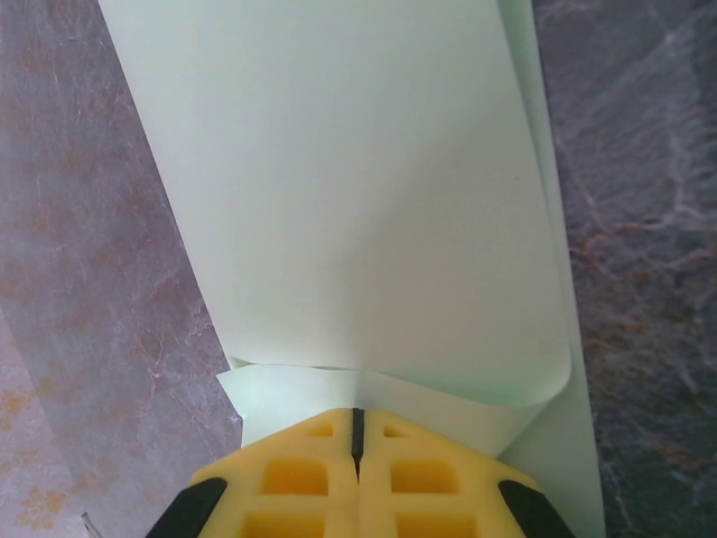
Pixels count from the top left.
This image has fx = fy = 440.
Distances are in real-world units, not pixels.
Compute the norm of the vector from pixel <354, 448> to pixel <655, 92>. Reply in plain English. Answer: The distance separating pixel <354, 448> and pixel <655, 92> is roughly 6.4 cm.
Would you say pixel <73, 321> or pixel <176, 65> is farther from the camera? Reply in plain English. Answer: Between pixel <73, 321> and pixel <176, 65>, the greater distance from the camera belongs to pixel <73, 321>.
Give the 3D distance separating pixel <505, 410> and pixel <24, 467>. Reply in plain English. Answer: The distance of pixel <505, 410> from pixel <24, 467> is about 68.8 cm.
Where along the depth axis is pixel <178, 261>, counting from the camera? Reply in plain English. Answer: The camera depth at pixel <178, 261> is 13.4 cm.
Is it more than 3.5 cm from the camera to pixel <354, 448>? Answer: yes
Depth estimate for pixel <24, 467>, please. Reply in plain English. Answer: The camera depth at pixel <24, 467> is 54.1 cm.
